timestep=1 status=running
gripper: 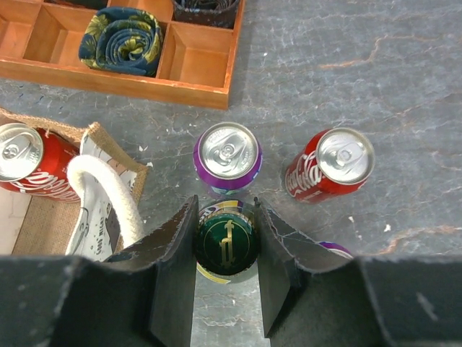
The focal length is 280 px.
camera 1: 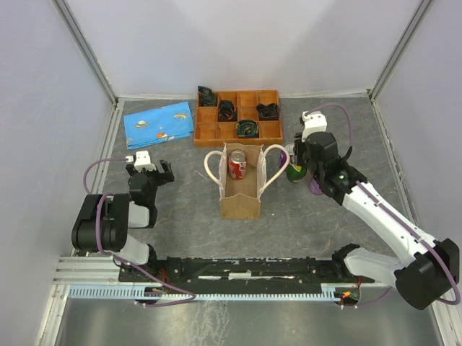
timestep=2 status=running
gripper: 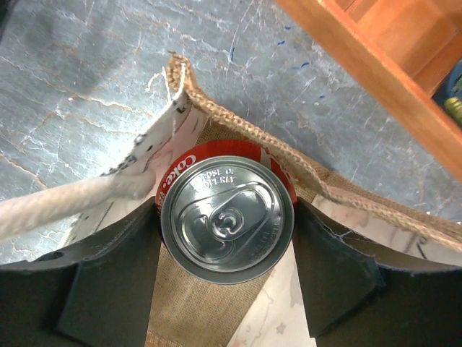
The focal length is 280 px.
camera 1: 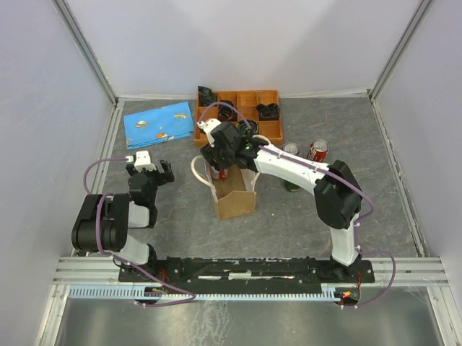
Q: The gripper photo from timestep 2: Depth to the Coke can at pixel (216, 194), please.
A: 115 mm
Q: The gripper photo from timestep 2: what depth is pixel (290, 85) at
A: 245 mm
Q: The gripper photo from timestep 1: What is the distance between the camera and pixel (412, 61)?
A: 411 mm
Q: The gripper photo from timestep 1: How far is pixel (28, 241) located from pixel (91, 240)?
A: 173 mm
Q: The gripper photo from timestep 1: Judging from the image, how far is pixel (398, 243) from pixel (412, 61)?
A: 266 mm
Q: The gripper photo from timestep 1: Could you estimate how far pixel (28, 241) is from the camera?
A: 333 mm
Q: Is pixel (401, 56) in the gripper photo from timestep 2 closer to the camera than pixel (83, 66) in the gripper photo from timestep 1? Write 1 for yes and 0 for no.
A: 1
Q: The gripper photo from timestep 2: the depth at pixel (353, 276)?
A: 74 mm
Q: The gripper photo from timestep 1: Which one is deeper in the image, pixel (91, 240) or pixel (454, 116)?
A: pixel (454, 116)
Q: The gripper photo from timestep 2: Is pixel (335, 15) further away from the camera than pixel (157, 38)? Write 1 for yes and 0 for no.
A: 0
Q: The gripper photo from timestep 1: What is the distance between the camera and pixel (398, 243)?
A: 351 mm
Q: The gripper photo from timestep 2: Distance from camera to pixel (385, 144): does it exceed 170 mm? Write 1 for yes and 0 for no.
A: 1
